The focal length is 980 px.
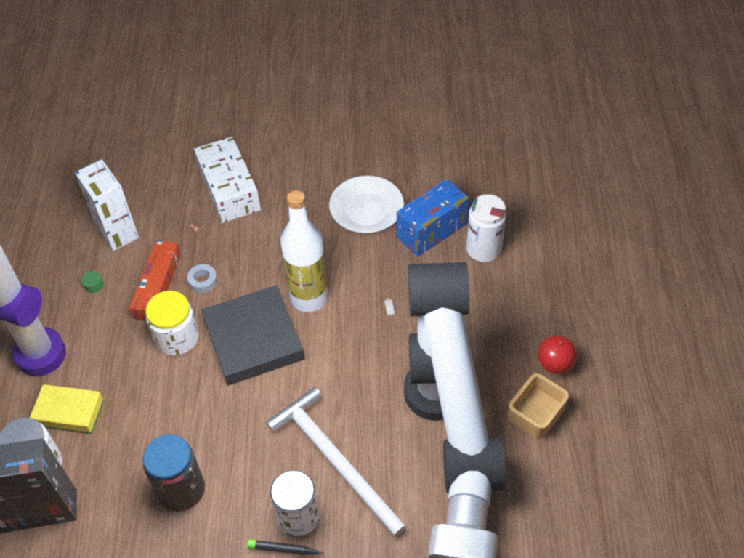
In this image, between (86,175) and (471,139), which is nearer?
(86,175)

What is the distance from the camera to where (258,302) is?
74.71 inches

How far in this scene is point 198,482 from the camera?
1662 millimetres

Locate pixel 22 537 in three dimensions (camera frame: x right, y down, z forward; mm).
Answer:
(-595, 439, 1670)

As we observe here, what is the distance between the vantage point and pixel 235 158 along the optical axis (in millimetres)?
2080

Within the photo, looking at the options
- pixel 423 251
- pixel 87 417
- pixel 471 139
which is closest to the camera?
pixel 87 417

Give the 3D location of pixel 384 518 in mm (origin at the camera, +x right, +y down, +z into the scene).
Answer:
(21, 403, 1650)

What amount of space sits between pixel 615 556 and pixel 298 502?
1.745ft

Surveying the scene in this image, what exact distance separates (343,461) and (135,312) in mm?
518

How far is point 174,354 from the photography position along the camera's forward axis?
6.122 ft

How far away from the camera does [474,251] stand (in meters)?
1.965

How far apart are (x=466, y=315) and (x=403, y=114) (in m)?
0.565

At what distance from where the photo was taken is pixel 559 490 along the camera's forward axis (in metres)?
1.697

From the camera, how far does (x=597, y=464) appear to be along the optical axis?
1.723 meters

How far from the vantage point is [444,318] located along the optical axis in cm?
159.1

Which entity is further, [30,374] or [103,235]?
[103,235]

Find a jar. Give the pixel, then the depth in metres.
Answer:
(171, 322), 1.795 metres

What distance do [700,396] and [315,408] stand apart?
704 millimetres

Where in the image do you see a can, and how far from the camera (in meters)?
[295,503], 1.578 meters
